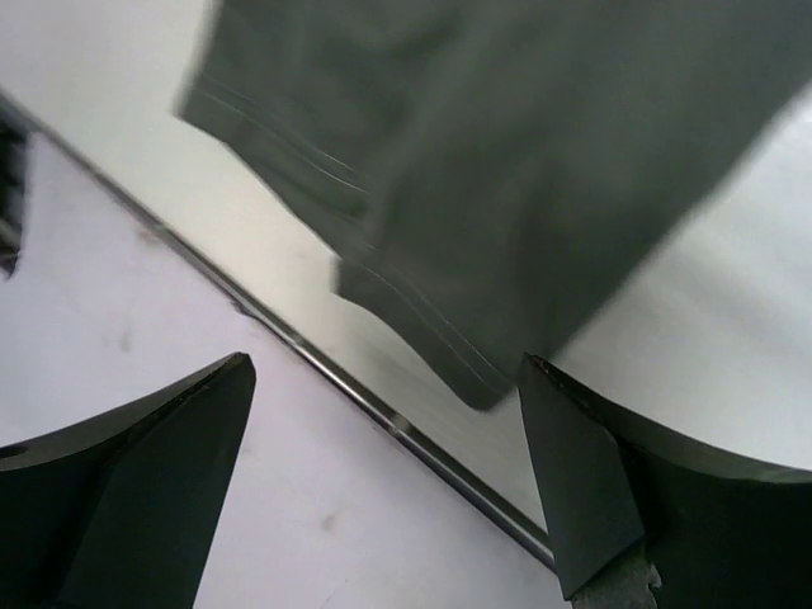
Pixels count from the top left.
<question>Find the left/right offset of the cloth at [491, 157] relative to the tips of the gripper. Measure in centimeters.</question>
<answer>I'd say 3.6 cm right.</answer>
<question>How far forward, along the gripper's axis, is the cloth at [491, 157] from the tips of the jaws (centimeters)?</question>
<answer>7.3 cm in the pointing direction.</answer>
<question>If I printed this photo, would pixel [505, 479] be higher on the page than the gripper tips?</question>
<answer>No.</answer>
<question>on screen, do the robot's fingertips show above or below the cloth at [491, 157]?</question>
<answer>In the 2D image, the robot's fingertips are below the cloth at [491, 157].</answer>
